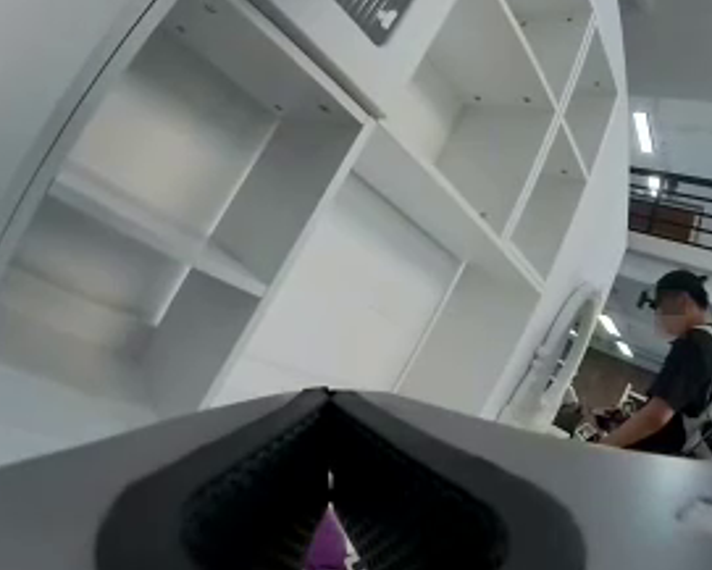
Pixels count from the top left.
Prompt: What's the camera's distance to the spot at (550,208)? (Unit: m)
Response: 0.962

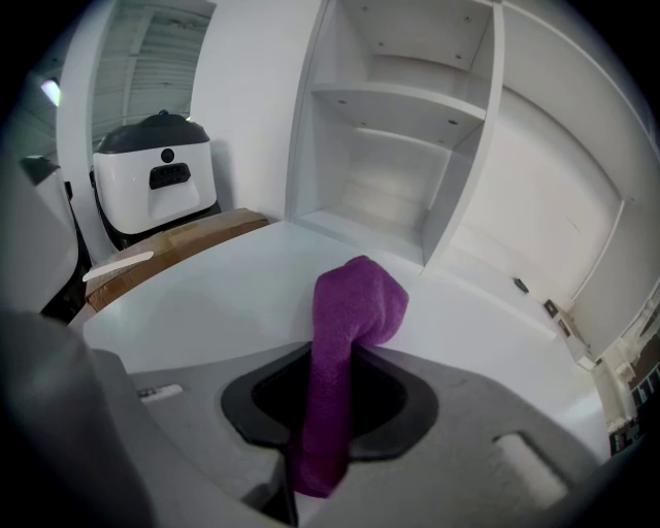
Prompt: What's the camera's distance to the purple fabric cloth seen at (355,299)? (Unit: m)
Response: 0.105

